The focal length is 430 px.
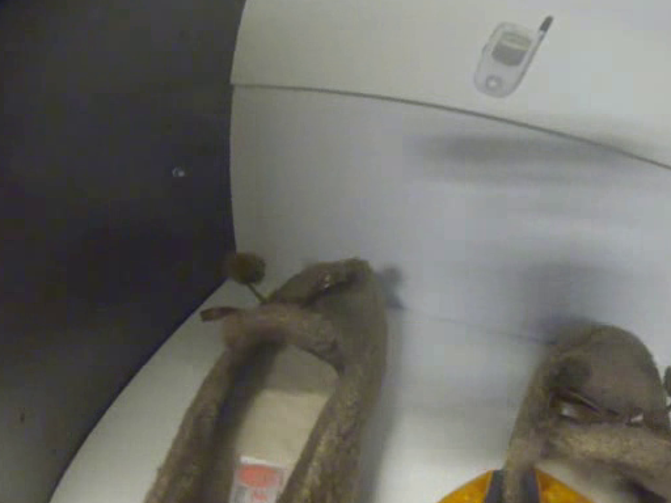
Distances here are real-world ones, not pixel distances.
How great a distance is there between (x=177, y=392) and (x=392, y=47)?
0.238 metres

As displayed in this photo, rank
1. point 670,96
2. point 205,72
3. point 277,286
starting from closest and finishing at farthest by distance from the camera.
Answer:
point 670,96 < point 205,72 < point 277,286

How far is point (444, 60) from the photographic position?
20.6 cm

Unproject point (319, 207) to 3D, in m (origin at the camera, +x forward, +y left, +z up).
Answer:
(0.285, 0.012, 0.033)

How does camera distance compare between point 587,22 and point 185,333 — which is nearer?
point 587,22

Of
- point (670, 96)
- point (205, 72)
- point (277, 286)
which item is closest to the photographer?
point (670, 96)

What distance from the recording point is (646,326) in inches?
8.84

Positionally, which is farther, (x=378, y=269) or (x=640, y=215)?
(x=378, y=269)

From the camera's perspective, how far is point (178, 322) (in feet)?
0.897

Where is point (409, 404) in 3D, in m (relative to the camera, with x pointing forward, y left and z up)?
(0.212, -0.035, -0.092)

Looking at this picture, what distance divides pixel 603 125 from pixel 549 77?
4.1cm

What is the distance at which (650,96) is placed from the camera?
16.5 cm

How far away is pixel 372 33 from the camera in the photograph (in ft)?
0.699

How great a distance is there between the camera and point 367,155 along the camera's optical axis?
0.825 ft

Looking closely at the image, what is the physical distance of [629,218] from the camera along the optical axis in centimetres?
20.0

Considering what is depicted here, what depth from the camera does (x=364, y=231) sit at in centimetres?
28.0

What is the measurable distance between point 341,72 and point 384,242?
4.96 inches

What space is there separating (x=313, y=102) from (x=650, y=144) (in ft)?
0.634

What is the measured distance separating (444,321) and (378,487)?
0.148m

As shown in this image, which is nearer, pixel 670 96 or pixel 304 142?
pixel 670 96

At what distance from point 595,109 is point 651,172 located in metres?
0.052

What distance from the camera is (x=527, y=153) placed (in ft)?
0.693

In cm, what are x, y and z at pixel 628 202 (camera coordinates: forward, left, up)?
(19.7, -15.7, 3.7)
